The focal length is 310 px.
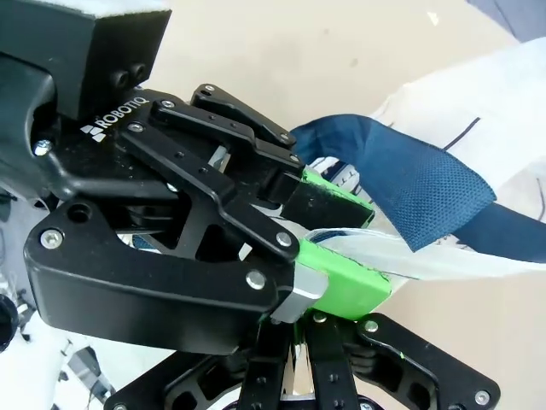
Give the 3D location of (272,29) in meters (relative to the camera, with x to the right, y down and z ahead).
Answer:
(-0.002, -0.266, 0.399)

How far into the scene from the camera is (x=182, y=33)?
1.436ft

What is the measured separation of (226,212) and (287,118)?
1.104ft

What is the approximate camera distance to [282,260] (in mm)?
90

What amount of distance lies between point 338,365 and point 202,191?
67mm

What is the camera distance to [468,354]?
1.129ft

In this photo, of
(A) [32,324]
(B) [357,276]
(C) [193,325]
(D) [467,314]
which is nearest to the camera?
(C) [193,325]

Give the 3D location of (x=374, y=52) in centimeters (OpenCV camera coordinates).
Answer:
(13.6, -21.4, 36.5)

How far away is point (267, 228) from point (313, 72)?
14.07 inches

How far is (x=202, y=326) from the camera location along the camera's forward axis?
76mm

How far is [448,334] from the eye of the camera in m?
0.35

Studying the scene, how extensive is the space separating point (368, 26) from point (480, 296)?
402mm

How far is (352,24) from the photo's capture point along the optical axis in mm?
369

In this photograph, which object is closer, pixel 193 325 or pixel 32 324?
pixel 193 325

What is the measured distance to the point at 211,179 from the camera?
90mm

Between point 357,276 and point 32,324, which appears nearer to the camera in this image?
point 357,276

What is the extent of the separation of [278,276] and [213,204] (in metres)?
0.03

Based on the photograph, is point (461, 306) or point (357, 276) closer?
point (357, 276)

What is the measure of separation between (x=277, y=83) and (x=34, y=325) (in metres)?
0.62

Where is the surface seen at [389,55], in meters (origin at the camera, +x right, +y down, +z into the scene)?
(0.156, -0.209, 0.359)

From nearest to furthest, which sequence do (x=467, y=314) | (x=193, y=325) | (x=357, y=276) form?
(x=193, y=325)
(x=357, y=276)
(x=467, y=314)

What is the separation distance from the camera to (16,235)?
2.09m

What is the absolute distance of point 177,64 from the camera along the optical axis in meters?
0.44
